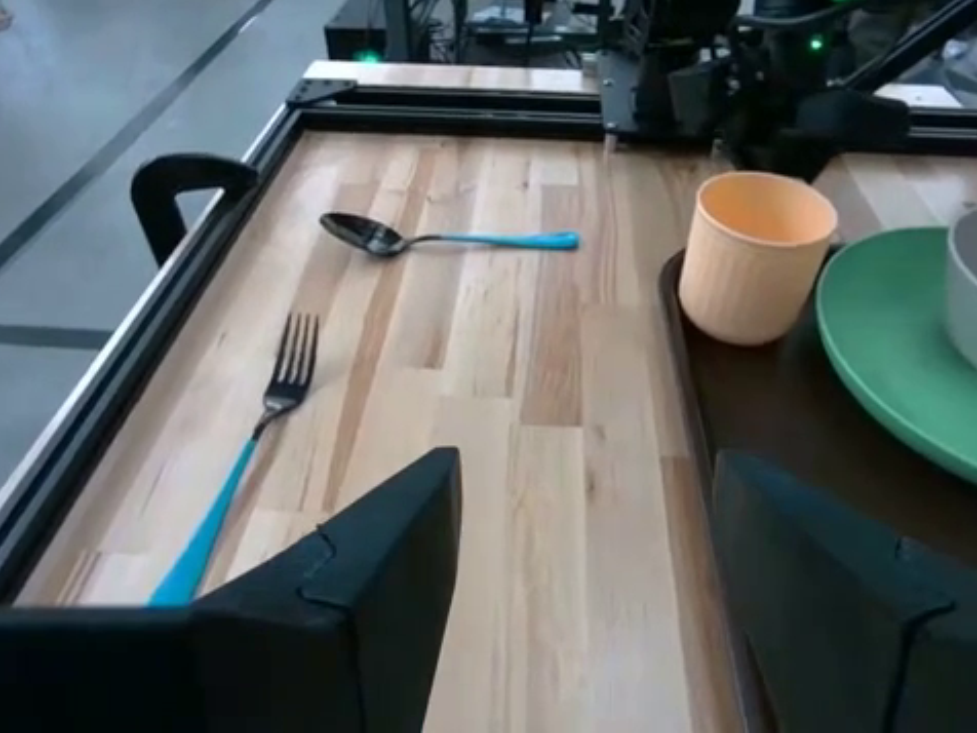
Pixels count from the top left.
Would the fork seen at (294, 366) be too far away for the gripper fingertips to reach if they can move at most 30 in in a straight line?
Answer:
No
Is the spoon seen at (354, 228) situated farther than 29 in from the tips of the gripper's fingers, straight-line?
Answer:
No
